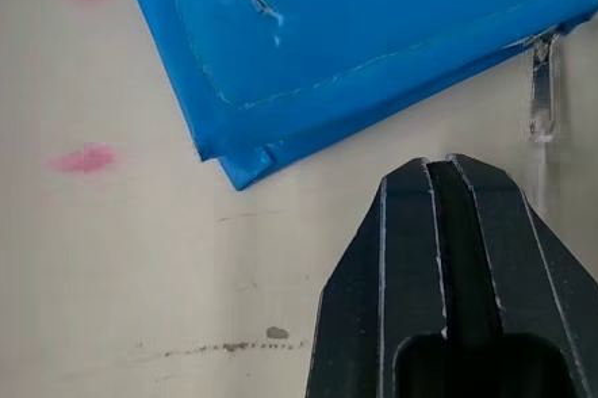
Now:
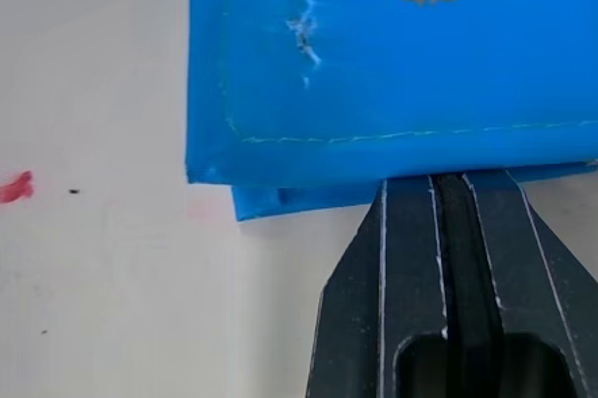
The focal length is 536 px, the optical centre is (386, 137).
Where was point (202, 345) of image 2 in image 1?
out of view
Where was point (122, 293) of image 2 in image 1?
out of view
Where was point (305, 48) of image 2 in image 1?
moved
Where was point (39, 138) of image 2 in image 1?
out of view
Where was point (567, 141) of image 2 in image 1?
moved
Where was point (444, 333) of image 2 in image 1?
on the gripper
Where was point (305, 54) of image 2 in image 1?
moved
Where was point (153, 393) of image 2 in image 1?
out of view
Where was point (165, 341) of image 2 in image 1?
out of view
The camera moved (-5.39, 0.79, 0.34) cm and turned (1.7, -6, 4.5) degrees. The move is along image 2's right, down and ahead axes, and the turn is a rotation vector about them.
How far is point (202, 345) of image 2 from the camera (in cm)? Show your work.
In image 1: out of view, so can't triangulate
Depth by eye ≈ 9.9 cm
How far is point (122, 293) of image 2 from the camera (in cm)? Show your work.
In image 1: out of view, so can't triangulate
Depth by eye ≈ 10.1 cm
